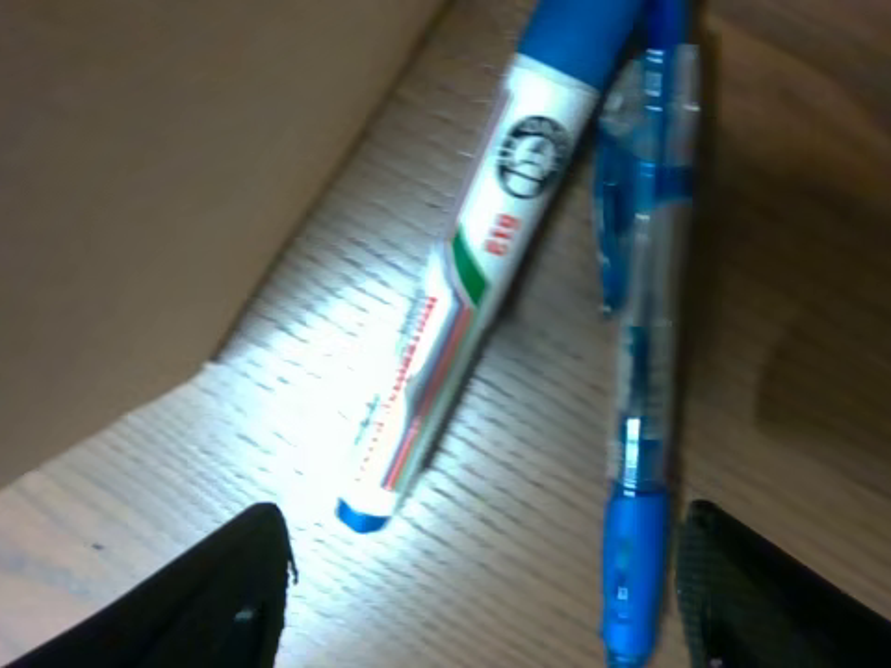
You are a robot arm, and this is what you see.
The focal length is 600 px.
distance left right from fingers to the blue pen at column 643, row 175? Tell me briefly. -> 2.6 cm to the right.
